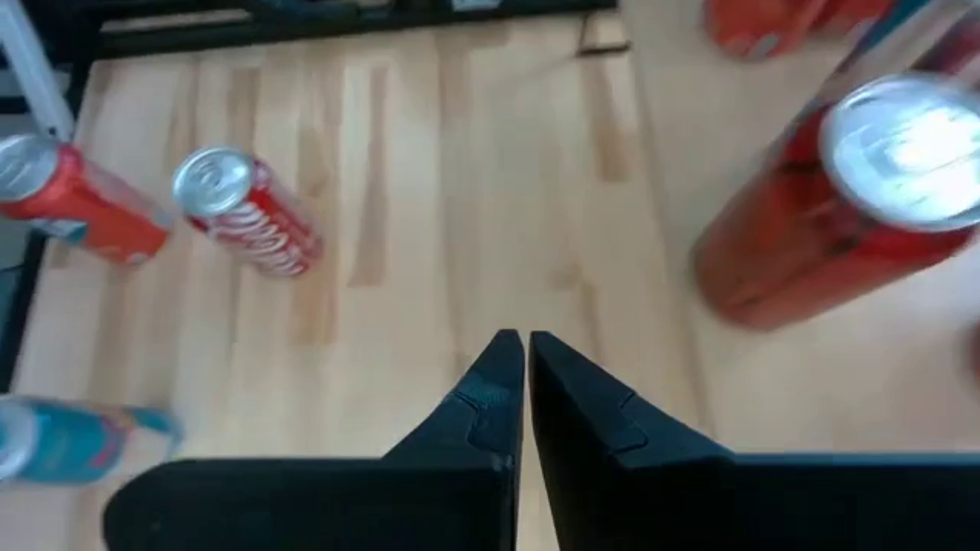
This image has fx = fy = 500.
> An arrow in the image starts at the orange can at x=77, y=201 and ends at the lid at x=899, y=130. Ignoring vertical movement, which way does it point, left or right?
right
> If the picture were reflected across its vertical centre line, is the lid then to the right or left of the red cola can at x=233, y=198?
left
> If this photo were mirrored by mistake, on which side of the orange can at x=77, y=201 would the red cola can at x=233, y=198 appear, left or right?
left
> Using a heat-style depth colormap where near is light and far is dark, would the lid or the orange can at x=77, y=201 be the darker patch? Answer the lid or the orange can at x=77, y=201.
the orange can
